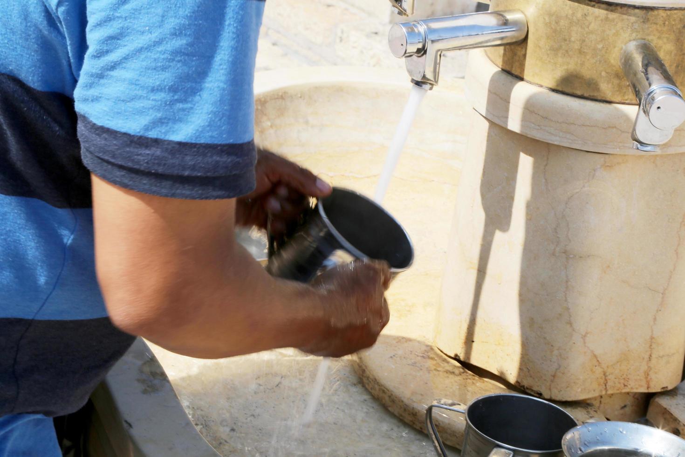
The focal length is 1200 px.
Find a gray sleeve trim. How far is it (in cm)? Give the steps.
Location: (167, 163)
Edges: (81, 150), (253, 177)
Apparent size = √((253 − 81)² + (177 − 150)²) = 174 px
Physical size ≈ 14.3 cm
Depth = focal length × physical size ÷ apparent size = 1200 × 14.3 ÷ 174 = 98.6 cm
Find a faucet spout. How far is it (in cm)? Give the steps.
Location: (450, 38)
Edges: (392, 52), (524, 20)
Apparent size = √((524 − 392)² + (52 − 20)²) = 136 px
Physical size ≈ 16.8 cm
Depth = focal length × physical size ÷ apparent size = 1200 × 16.8 ÷ 136 = 148.2 cm
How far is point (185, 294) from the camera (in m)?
1.04
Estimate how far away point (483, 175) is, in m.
1.64
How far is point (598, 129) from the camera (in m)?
1.47
